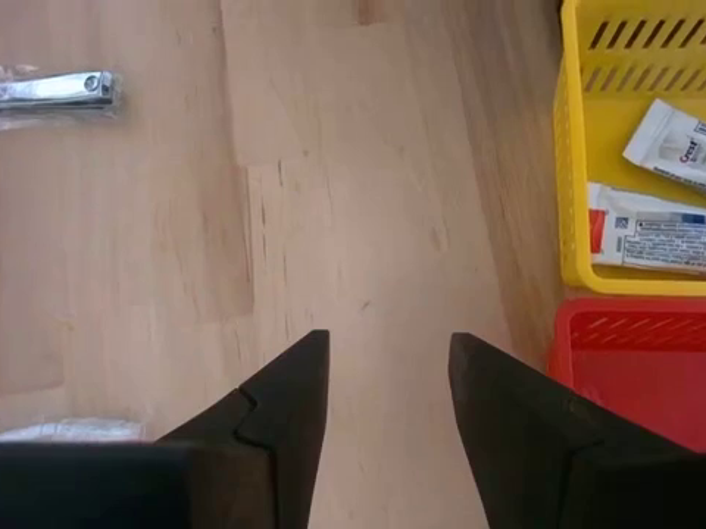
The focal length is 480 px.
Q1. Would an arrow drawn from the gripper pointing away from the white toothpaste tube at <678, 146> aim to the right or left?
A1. left

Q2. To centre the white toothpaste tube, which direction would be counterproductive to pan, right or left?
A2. left

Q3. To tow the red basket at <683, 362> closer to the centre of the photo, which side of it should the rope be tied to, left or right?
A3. left

